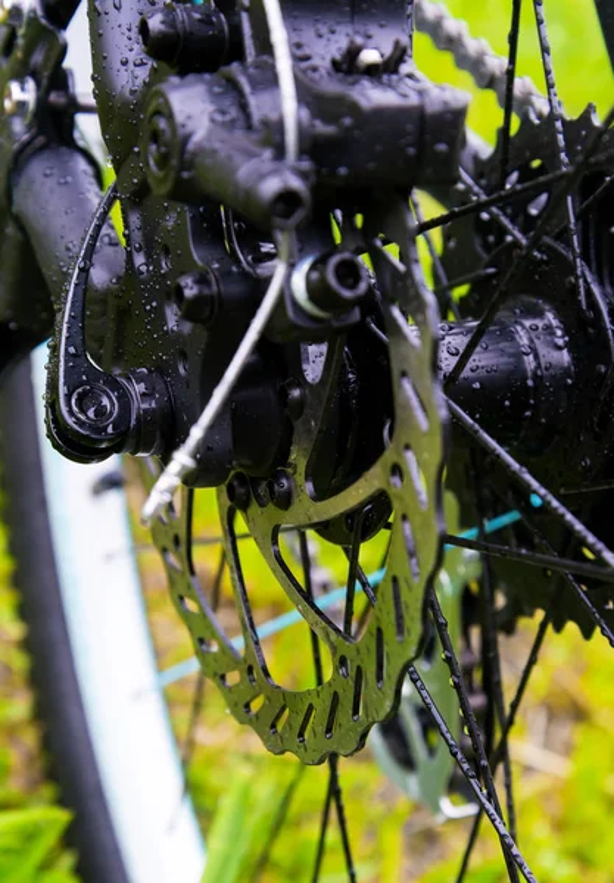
> Distance of the brake disc rotor @ [304, 511] from the lens?
[A] 0.84 meters
[B] 0.32 meters
[C] 0.52 meters
C
> I want to know how far pixel [589, 451] is from the camera.
[A] 0.32 meters
[B] 0.57 meters
B
> Tell me the distance between the brake disc rotor @ [304, 511] and pixel [589, 451].
[A] 0.05 meters
[B] 0.11 meters
B
> Please estimate how far pixel [155, 150] lies from pixel [245, 180].
[A] 0.03 meters
[B] 0.04 meters
B
> farther from camera: pixel [245, 180] or pixel [74, 414]?
[A] pixel [245, 180]
[B] pixel [74, 414]
B
